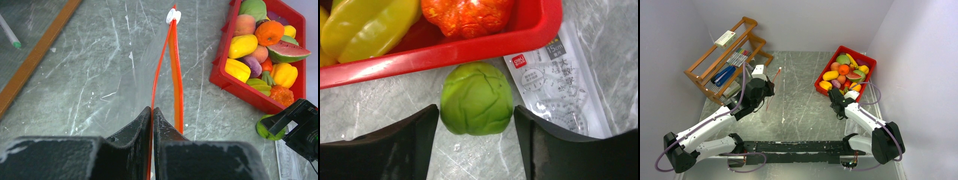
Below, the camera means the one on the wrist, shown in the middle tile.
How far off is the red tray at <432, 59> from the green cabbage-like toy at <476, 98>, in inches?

1.8 inches

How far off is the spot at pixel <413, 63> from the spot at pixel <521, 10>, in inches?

3.5 inches

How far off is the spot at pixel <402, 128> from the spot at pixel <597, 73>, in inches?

8.0 inches

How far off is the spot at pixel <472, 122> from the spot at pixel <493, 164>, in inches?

4.0 inches

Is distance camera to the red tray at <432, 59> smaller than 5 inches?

Yes

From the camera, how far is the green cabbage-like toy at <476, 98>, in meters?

0.126 meters

